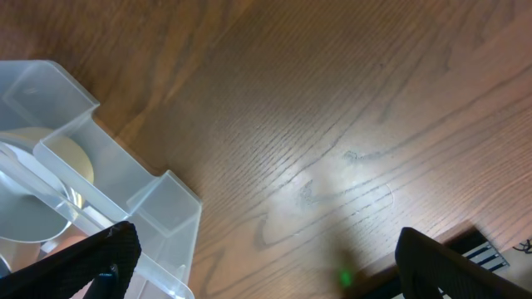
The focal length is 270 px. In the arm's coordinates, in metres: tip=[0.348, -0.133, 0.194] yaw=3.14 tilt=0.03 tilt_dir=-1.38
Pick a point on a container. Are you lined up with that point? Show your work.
Container: pixel (46, 103)
Going straight down, the gripper lands at: (266, 105)
Gap right in the picture ≈ -0.236 m
Gap up in the picture ≈ 0.002 m
Picture right, in the arm's axes = (cos(yaw), sin(yaw)) = (cos(3.14), sin(3.14)) = (-1.000, 0.002)
Picture up, in the arm's axes = (-sin(yaw), cos(yaw)) = (-0.002, -1.000)
Move = gap right × picture right + gap up × picture up = -0.236 × (-1.000, 0.002) + 0.002 × (-0.002, -1.000) = (0.236, -0.002) m
Goal = tip + move = (0.348, -0.133) + (0.236, -0.002) = (0.584, -0.135) m
Distance to move = √(0.236² + (-0.002)²) = 0.236 m
Lined up (within 0.02 m)? 0.236 ≥ 0.02, so no
